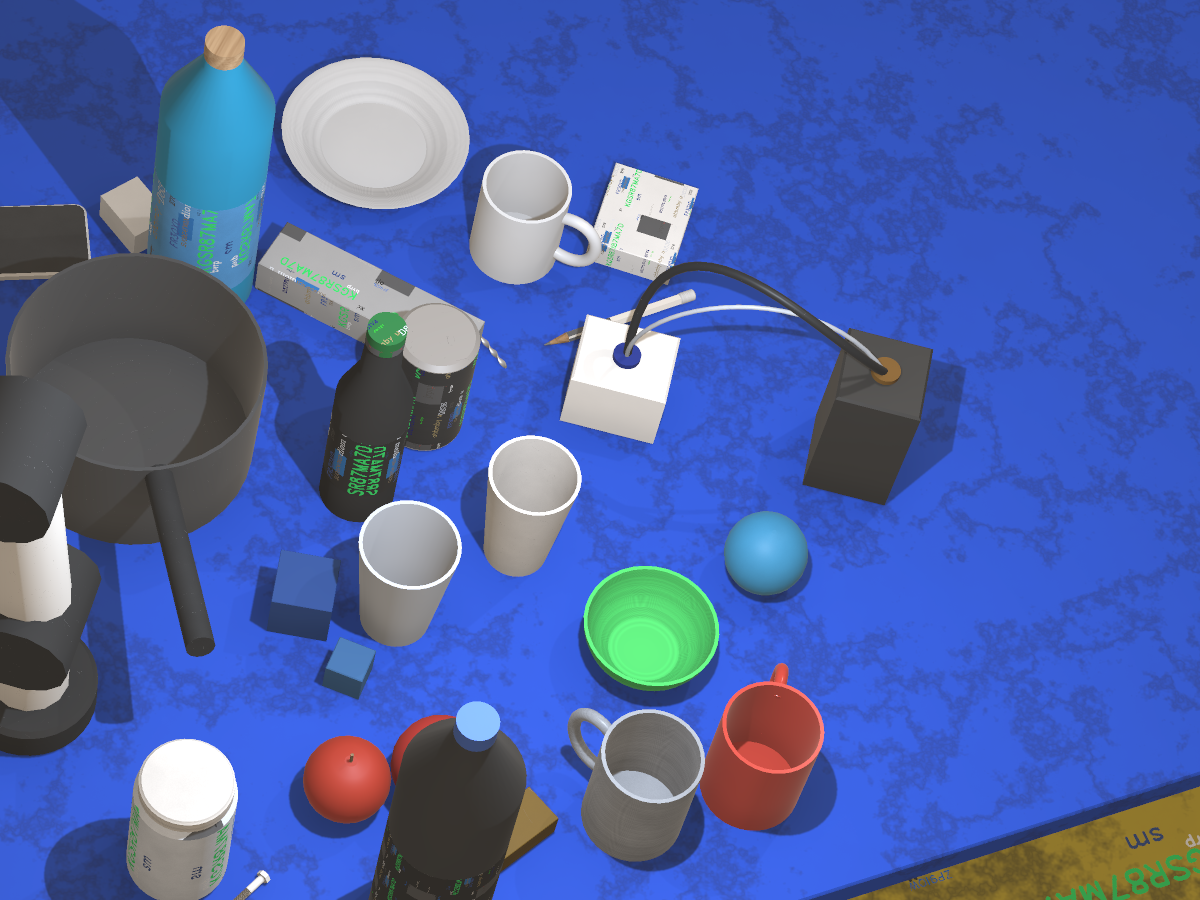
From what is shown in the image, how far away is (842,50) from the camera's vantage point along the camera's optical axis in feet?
10.532

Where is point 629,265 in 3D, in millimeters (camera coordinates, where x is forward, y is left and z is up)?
(3036, -25, 154)

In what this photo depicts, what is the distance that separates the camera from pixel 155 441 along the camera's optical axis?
2881 mm

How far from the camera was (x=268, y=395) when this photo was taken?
292.6 centimetres

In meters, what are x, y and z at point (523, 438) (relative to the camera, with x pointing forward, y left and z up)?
(2.808, 0.059, 0.009)

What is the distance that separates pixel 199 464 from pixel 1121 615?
29.88 inches

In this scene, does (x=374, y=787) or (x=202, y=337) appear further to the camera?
(x=202, y=337)

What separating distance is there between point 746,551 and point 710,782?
0.195 meters

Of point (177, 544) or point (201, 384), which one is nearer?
point (177, 544)

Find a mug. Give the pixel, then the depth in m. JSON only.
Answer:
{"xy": [638, 781], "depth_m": 2.787}

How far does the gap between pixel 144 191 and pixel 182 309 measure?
0.142m

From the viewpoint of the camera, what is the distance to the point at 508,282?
3019 millimetres

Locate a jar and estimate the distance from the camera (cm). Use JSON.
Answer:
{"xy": [181, 820], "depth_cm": 256.9}

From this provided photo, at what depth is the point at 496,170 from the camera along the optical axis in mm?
2989

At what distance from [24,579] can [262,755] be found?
11.51 inches

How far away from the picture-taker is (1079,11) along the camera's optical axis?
3277mm

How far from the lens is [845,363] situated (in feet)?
9.409

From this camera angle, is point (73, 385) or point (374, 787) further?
point (73, 385)

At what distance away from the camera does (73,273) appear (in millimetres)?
2829
